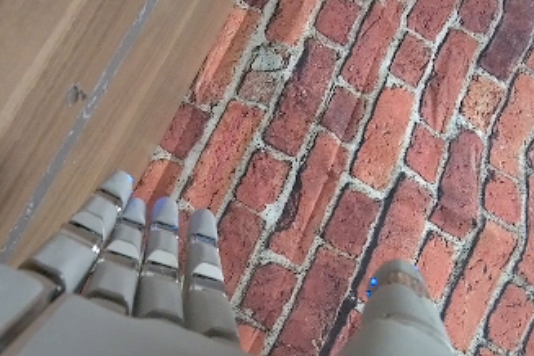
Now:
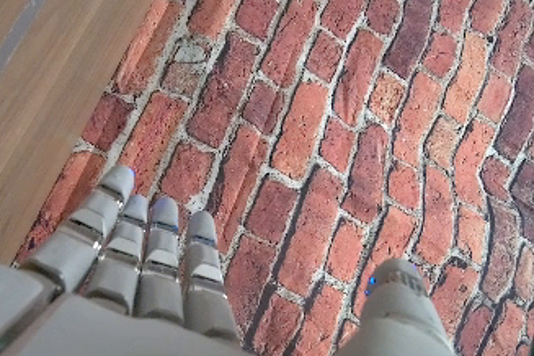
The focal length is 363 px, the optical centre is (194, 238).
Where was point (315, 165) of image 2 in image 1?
[401, 175]
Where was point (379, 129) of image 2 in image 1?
[473, 136]
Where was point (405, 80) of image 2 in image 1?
[505, 82]
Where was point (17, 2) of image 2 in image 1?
[128, 18]
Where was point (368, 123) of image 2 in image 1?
[460, 129]
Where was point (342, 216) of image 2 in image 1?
[430, 229]
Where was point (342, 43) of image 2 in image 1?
[430, 44]
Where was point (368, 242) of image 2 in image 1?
[460, 259]
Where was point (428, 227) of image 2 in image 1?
[533, 245]
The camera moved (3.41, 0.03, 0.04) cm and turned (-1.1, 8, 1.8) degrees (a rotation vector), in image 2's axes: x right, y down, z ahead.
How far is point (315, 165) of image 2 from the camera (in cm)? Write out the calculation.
Match in image 1: (401, 175)
Lens distortion: small, but non-square pixels can throw off triangulation
Estimated depth ≈ 57.0 cm
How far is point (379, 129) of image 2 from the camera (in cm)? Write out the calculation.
Match in image 1: (473, 136)
Lens distortion: small, but non-square pixels can throw off triangulation
Estimated depth ≈ 62.9 cm
